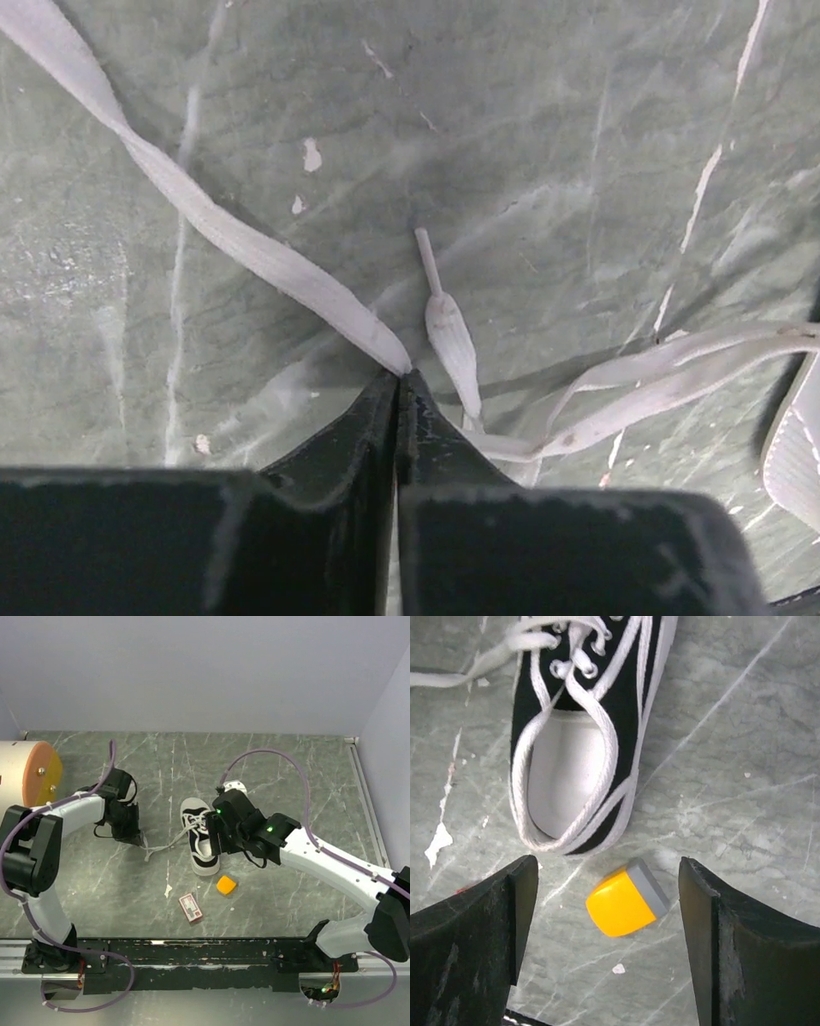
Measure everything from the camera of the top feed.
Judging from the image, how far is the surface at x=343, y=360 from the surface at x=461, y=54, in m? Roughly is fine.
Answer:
0.08
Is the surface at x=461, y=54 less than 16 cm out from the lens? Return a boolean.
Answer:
true
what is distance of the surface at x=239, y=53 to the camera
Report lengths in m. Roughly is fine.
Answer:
0.10
